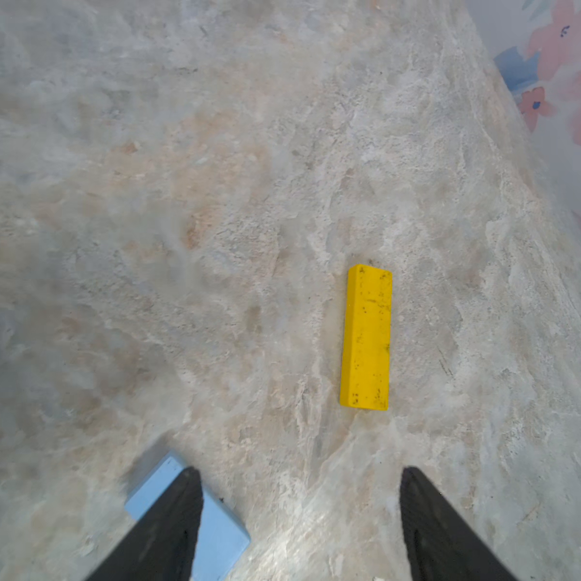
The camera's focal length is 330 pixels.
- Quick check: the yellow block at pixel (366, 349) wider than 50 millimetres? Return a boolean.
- False
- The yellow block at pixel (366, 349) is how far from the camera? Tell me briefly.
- That's 218 millimetres.
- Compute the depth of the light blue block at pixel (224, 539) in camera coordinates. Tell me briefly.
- About 165 millimetres.
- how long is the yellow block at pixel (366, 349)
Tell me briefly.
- Probably 90 millimetres.
